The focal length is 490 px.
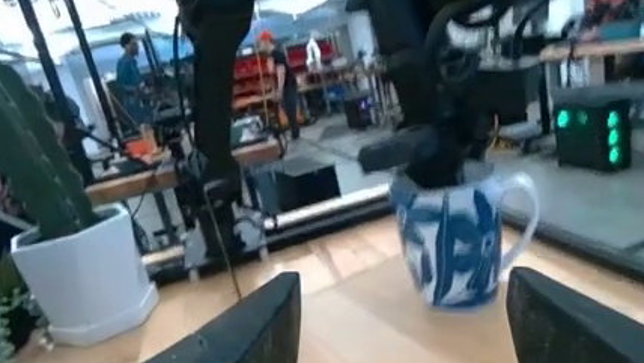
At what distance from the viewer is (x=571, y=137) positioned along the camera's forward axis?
4165 mm

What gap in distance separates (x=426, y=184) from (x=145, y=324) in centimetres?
42.5

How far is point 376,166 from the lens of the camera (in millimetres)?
348

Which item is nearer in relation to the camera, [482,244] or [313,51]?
[482,244]

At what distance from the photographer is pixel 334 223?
0.805 metres

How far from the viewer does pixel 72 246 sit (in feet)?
1.906

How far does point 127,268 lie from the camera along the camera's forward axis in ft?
2.073

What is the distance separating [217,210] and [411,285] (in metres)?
0.375

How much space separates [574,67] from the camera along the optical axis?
455.2cm

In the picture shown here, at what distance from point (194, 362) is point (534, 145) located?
5.584 metres

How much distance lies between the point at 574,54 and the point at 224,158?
4503mm

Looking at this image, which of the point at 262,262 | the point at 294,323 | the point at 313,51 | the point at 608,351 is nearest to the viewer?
the point at 608,351

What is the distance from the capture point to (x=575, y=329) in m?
0.072

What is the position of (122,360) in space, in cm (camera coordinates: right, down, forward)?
(-22.0, 19.9, 54.2)

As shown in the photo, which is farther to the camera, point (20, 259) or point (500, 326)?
point (20, 259)

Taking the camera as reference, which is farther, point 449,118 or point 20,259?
point 20,259

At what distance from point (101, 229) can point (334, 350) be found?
1.182 ft

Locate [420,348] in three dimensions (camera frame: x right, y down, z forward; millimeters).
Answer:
(74, 124, 352)

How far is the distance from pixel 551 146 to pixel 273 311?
5.301 m

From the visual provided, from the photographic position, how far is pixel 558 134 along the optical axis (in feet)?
14.141

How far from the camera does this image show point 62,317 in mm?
599

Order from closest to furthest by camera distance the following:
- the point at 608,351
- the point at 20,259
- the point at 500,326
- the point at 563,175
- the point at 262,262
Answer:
the point at 608,351 < the point at 500,326 < the point at 20,259 < the point at 262,262 < the point at 563,175

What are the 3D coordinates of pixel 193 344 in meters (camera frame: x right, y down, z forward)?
(-0.019, 0.024, 0.073)
